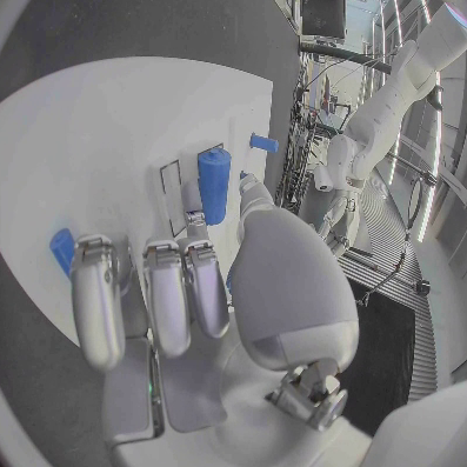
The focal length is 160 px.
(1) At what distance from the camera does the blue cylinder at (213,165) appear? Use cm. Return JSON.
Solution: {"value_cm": 13.3}
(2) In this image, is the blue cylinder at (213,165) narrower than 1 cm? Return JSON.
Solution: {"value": false}
